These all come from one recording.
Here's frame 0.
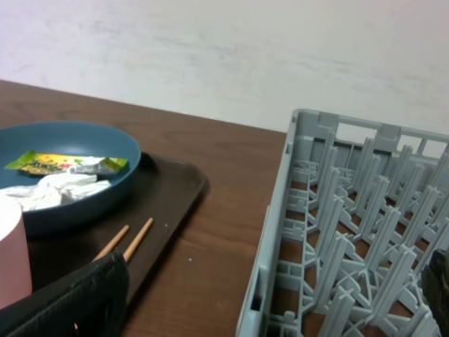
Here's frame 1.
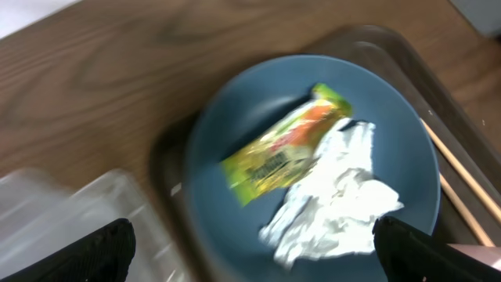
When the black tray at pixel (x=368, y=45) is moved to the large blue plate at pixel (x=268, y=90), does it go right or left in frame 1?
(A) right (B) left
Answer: B
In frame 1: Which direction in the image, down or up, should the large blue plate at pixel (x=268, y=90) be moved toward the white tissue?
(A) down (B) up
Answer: A
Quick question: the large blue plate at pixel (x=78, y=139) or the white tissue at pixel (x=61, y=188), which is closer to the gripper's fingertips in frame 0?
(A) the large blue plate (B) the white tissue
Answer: B
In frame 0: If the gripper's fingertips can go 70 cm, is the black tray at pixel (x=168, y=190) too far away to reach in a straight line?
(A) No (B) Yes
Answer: A
